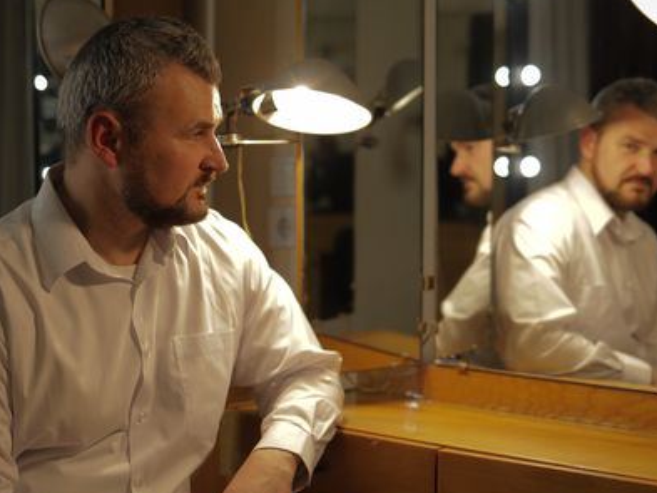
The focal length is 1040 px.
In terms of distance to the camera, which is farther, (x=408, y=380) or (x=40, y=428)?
(x=408, y=380)

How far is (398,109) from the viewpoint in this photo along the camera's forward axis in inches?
90.2

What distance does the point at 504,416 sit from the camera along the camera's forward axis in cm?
198

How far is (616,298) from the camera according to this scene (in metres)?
1.92

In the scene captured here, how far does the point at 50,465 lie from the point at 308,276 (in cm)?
101

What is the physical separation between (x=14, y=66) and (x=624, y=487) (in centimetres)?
185

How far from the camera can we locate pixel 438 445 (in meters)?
1.70

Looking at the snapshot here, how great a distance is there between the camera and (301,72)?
1976 millimetres

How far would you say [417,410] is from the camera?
2.04 m

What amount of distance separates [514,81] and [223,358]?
850mm

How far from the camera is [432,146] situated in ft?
7.29

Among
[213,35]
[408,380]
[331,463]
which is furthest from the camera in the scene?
[213,35]

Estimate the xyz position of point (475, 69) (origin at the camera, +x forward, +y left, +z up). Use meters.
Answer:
(2.15, -0.30, 0.36)

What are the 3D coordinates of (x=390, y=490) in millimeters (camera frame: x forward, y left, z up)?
(1753, -106, -417)

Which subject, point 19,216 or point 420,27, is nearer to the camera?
point 19,216

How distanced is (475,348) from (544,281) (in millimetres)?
203

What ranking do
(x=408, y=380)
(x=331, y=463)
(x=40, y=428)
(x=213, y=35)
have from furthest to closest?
(x=213, y=35), (x=408, y=380), (x=331, y=463), (x=40, y=428)

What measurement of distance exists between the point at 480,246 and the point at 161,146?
2.69 ft

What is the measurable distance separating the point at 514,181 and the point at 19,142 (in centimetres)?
126

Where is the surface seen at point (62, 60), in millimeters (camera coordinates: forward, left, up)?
(2432, 610, 425)

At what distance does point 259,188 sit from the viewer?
254 centimetres

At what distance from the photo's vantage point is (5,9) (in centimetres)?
262

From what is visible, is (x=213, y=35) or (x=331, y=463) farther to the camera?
(x=213, y=35)
